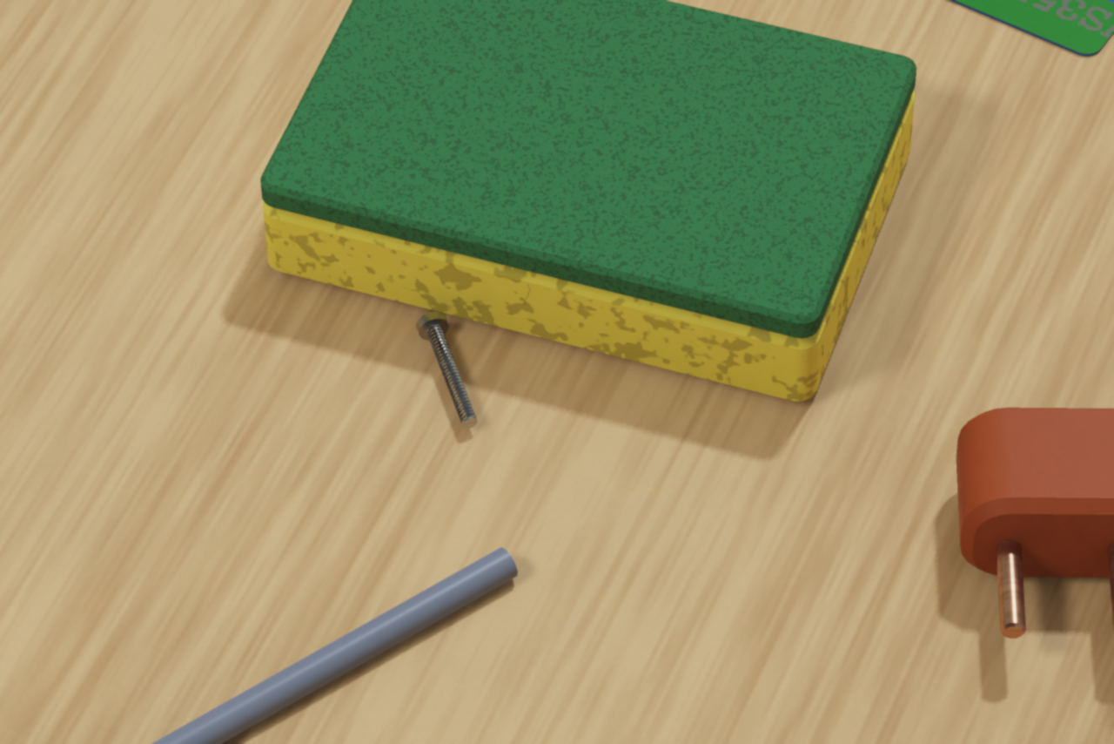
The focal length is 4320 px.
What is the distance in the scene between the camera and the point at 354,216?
77.3cm

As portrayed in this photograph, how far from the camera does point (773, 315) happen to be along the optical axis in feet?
2.477

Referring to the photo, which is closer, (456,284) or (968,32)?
(456,284)

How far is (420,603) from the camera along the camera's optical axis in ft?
2.421

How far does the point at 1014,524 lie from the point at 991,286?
0.230 feet

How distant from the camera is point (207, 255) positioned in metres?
0.797

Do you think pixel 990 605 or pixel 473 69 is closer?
pixel 990 605

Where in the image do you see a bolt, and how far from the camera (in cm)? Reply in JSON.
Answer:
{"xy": [435, 334], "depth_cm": 77.9}

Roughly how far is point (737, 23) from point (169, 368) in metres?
0.123

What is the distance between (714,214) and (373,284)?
65 mm

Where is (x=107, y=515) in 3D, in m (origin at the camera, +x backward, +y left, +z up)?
(-0.758, 0.079, -0.025)

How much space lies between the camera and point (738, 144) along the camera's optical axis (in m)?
0.780

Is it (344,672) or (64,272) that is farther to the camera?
(64,272)

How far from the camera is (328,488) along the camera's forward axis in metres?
0.762

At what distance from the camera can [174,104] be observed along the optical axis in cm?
82.2

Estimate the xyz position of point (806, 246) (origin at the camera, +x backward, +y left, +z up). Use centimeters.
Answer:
(-76.4, -4.4, 2.2)

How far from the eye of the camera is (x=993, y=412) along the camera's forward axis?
2.439 ft
